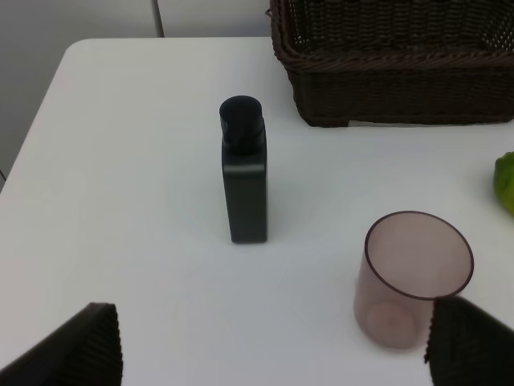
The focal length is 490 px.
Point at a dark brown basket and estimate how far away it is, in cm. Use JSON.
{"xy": [429, 62], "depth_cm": 44.1}
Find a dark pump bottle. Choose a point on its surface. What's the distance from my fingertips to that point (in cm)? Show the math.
Where the fingertips would meet: at (274, 314), depth ≈ 12.4 cm
Dark pump bottle: at (243, 148), depth ≈ 35.1 cm
Ahead = object depth − fingertip depth = 35.1 − 12.4 = 22.7 cm
Right of the fingertips ≈ -1.6 cm
Down from the fingertips ≈ -6.5 cm
Total distance = √(ahead² + right² + down²) = √(22.7² + (-1.6)² + (-6.5)²) = 23.7 cm
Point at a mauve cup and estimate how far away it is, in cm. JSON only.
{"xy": [418, 257], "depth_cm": 35.0}
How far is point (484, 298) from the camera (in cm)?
39.7
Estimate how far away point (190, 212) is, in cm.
46.1
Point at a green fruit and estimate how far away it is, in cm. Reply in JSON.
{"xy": [502, 180], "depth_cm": 44.0}
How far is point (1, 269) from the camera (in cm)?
42.4
